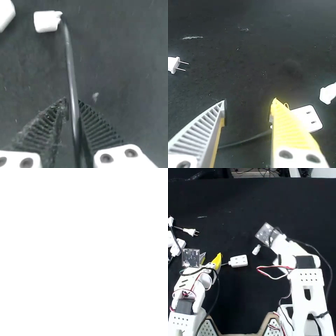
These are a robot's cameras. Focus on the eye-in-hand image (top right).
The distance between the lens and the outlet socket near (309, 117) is 191 millimeters.
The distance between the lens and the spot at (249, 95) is 218 millimeters.
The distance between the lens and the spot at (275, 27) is 324 millimeters.
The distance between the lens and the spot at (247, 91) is 222 millimeters.
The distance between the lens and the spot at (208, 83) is 218 millimeters.
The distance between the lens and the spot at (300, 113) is 193 millimeters.
